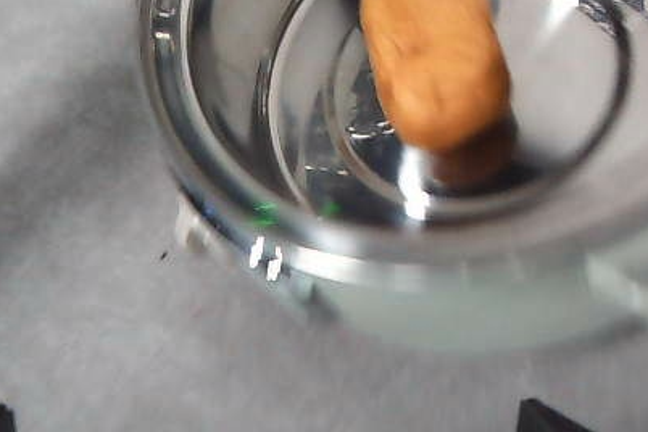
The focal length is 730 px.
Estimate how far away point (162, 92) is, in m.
0.283
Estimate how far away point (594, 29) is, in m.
0.330
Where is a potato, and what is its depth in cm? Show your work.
Pixel: (436, 49)
Opposite edges: (372, 68), (493, 34)
Size in the image = √((493 - 372)² + (68 - 34)²) = 126 px
Actual size ≈ 4.8 cm
Depth = focal length · actual size / size in the image = 730 · 4.8 / 126 = 27.8 cm
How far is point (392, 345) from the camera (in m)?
0.351
